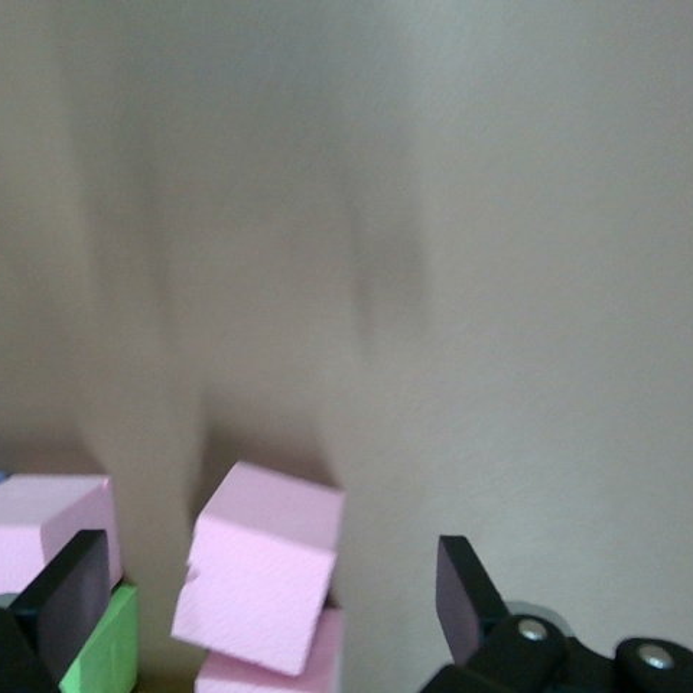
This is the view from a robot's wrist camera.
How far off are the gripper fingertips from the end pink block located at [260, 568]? That's about 70 millimetres.
